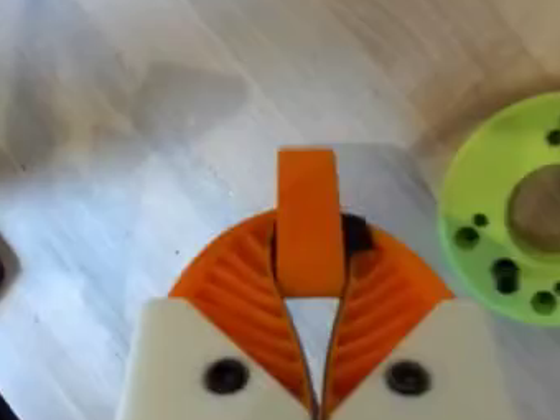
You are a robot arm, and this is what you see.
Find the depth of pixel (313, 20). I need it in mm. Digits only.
273
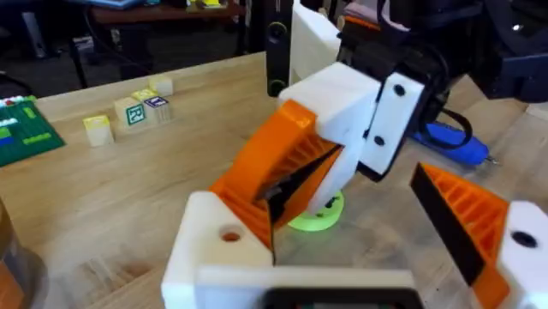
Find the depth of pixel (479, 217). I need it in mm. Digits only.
130
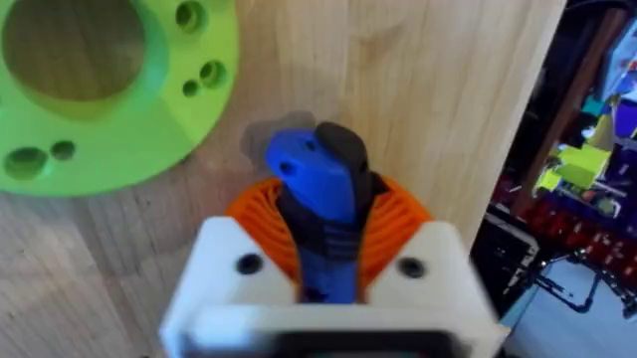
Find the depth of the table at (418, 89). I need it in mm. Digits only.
248
